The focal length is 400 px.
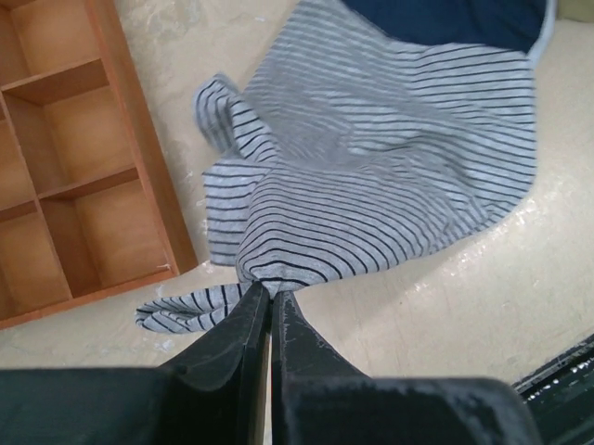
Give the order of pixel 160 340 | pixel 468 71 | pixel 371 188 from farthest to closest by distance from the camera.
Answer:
1. pixel 160 340
2. pixel 468 71
3. pixel 371 188

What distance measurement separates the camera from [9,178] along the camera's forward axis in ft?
1.13

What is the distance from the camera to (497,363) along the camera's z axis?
343mm

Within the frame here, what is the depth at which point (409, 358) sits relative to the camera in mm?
345

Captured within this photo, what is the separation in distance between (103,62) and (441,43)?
0.860 ft

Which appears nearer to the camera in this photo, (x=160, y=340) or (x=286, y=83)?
(x=286, y=83)

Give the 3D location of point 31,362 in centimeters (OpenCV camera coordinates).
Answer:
(-24.3, 12.7, 35.9)

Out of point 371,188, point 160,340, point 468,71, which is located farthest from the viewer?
point 160,340

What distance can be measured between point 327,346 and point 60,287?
340mm

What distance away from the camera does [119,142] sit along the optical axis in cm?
33.9

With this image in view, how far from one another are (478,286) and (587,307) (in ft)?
0.31

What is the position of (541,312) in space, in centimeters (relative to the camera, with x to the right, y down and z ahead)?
(20.7, 7.7, 33.8)

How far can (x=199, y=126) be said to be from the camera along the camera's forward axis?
0.33m

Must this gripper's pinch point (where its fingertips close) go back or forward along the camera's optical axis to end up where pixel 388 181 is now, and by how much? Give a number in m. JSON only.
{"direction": "forward", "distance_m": 0.155}

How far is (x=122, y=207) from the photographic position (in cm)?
34.3

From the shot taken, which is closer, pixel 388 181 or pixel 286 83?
pixel 388 181

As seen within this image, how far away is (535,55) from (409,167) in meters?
0.14

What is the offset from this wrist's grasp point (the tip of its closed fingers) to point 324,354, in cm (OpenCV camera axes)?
(1.4, 0.2, -6.7)

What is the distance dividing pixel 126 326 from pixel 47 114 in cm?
19.7

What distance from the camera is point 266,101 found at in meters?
0.33

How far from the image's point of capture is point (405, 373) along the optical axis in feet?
1.14

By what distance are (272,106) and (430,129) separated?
0.420 feet

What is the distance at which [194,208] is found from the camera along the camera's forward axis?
344mm

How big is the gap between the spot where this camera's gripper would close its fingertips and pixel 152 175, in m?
0.20

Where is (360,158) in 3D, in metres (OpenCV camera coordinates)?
(0.050, -0.050, 0.318)

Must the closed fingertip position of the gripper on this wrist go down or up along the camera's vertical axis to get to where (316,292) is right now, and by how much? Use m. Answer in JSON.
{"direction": "down", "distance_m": 0.035}

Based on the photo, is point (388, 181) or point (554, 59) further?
point (554, 59)
